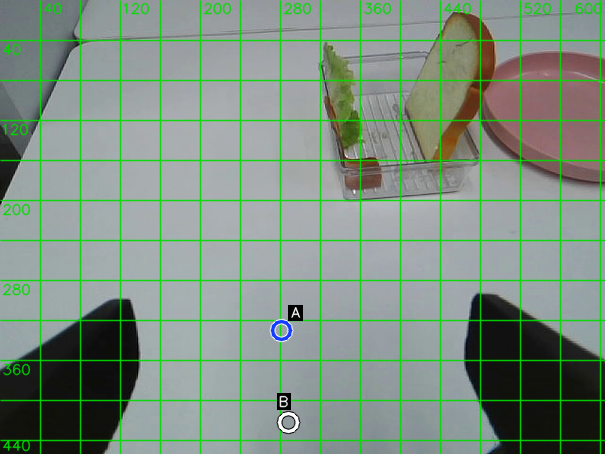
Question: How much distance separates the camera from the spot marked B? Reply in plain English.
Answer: Looking through the camera, the spot marked B is about 33.3 cm away.

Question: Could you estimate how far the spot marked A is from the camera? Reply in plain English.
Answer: Relative to the camera, the spot marked A sits at a depth of 37.9 cm.

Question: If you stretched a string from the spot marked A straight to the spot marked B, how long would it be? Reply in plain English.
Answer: The estimated distance from the spot marked B to the spot marked A is 7.0 cm.

